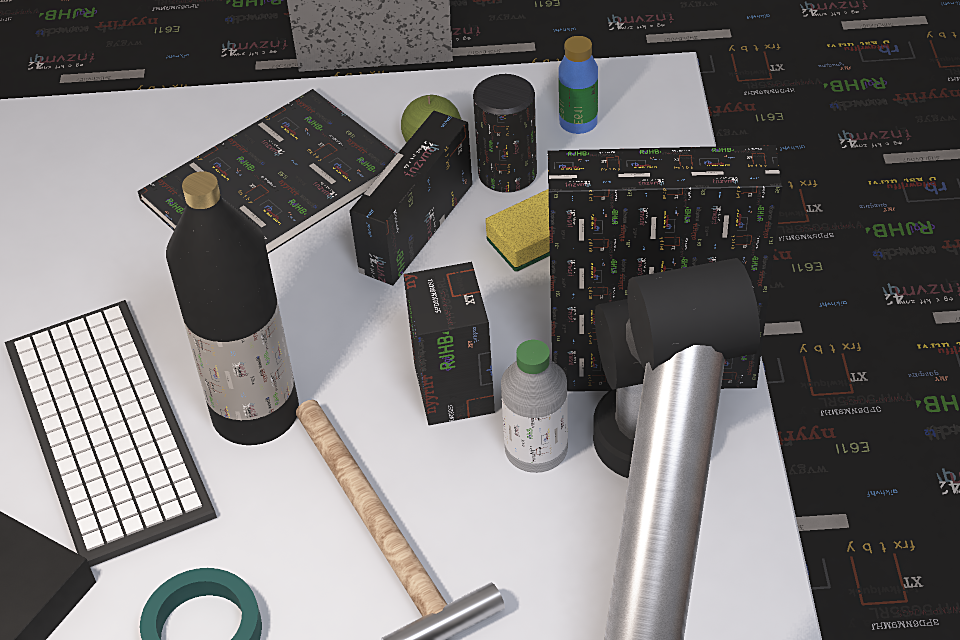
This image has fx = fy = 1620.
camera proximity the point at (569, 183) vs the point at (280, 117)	the point at (569, 183)
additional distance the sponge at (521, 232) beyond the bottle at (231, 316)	0.27 metres
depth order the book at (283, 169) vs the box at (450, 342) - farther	the book
